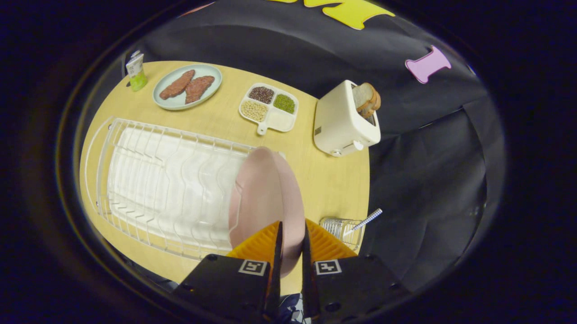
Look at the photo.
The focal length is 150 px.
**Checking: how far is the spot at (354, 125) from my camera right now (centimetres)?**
30.2 cm

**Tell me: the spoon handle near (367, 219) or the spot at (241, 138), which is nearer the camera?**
The spoon handle near (367, 219)

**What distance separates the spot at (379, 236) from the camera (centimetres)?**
65.3 cm

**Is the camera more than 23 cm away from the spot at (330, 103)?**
Yes

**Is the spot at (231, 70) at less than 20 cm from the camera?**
No

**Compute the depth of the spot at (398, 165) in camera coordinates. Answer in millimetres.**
696 mm

